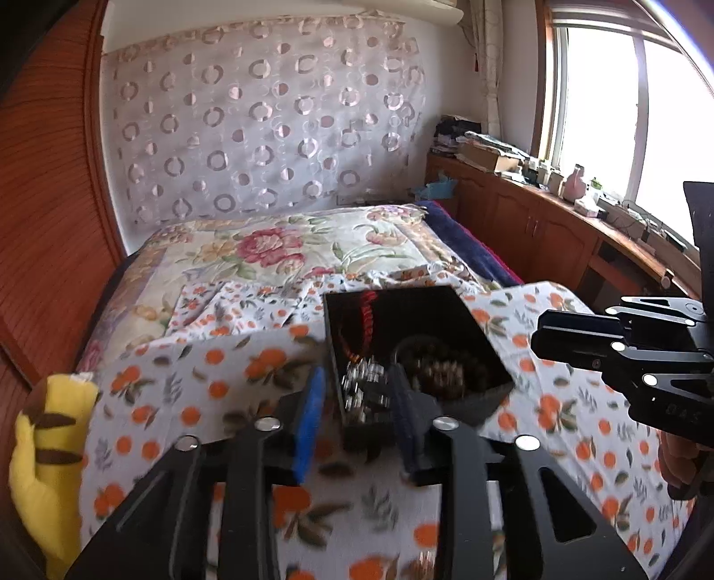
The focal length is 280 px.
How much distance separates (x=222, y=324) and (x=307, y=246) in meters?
0.528

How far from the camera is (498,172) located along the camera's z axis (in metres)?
1.419

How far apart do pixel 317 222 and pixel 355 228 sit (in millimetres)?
179

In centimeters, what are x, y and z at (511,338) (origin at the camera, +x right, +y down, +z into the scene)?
(18.1, 4.1, 28.3)

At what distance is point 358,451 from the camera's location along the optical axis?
0.606 feet

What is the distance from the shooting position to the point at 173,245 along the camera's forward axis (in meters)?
0.945

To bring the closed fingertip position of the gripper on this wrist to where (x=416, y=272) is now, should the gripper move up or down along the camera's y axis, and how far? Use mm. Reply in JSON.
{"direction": "up", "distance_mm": 128}

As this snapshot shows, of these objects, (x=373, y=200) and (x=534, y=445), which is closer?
(x=534, y=445)

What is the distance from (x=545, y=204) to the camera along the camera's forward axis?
1115 millimetres

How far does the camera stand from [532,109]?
4.114 ft

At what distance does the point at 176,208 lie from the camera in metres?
1.598

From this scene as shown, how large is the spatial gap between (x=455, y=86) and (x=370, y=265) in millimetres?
1939

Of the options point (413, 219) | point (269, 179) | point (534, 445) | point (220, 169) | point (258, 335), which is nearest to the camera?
point (534, 445)

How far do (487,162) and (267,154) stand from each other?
1.476 meters

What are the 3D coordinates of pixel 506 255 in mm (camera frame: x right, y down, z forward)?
(922, -297, 1494)

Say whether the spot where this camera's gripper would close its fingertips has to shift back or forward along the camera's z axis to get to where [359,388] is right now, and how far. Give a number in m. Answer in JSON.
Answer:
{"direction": "forward", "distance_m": 0.082}

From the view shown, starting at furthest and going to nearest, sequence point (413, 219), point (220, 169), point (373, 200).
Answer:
point (373, 200), point (220, 169), point (413, 219)

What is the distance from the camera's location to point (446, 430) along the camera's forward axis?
73 millimetres

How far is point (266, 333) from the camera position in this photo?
0.921ft

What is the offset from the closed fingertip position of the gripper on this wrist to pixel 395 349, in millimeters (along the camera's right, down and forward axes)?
(37, 8, 124)

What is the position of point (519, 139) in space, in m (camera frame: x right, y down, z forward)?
(1.195, -1.207, 1.485)

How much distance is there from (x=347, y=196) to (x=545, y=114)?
1662 mm

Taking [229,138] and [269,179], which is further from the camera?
[269,179]

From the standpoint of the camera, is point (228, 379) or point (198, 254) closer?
point (228, 379)

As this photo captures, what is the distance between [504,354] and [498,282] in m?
0.710

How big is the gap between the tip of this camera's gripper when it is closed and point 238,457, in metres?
0.077

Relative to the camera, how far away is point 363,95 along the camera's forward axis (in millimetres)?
1536
